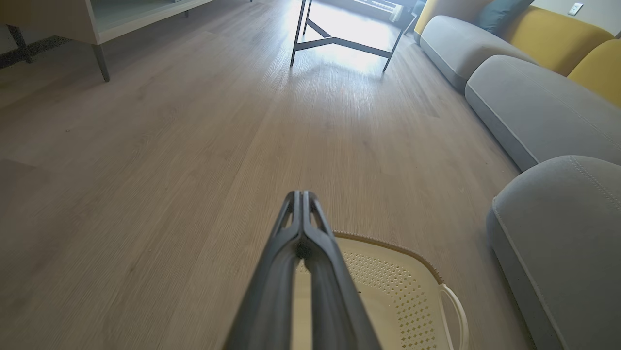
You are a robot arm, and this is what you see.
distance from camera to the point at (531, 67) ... 119.7 centimeters
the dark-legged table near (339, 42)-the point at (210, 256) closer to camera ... the point at (210, 256)
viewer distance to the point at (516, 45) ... 180.6 centimeters
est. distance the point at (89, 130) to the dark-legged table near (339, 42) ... 137.9 centimeters
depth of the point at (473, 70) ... 154.3 centimeters
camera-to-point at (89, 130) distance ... 70.0 centimeters
